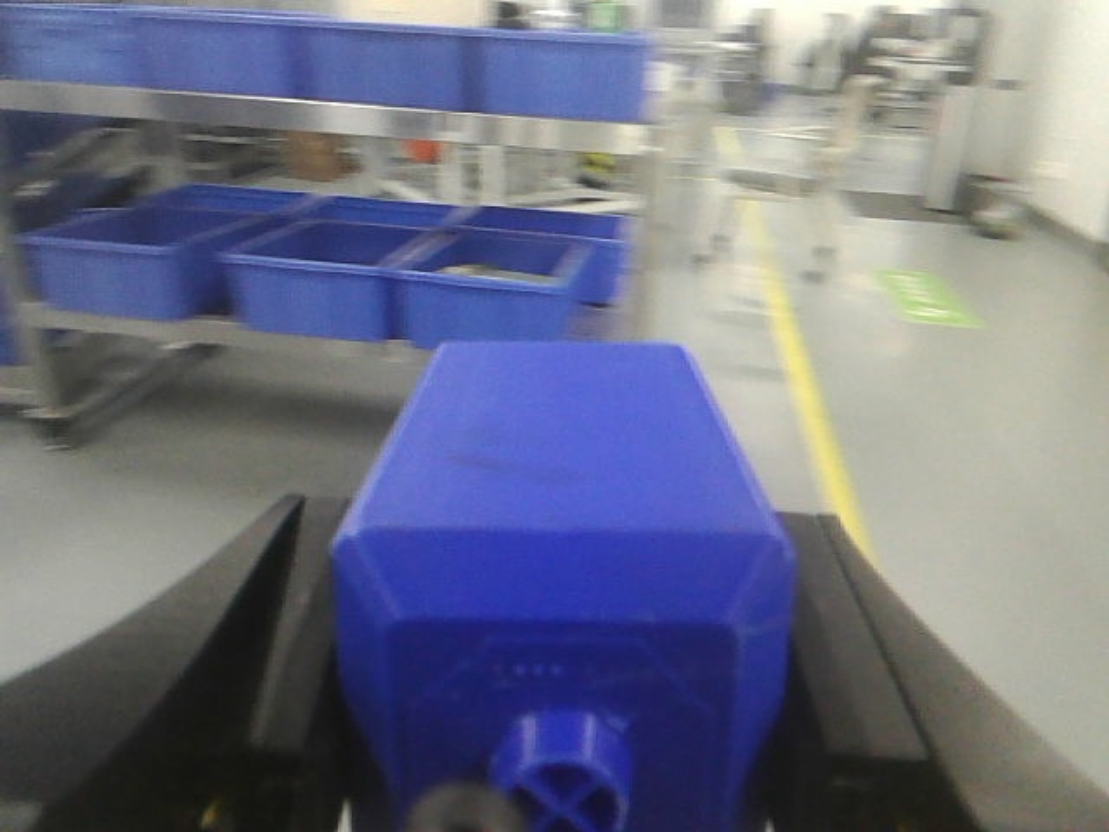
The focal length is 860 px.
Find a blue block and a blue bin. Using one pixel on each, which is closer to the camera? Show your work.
Blue block: at (564, 555), depth ~ 7.9 cm
Blue bin: at (314, 278), depth ~ 188.8 cm
Compare the depths: 7.9 < 188.8
Closer: blue block
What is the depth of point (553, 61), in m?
1.797
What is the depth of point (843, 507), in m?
2.055
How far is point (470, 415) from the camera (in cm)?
10.4
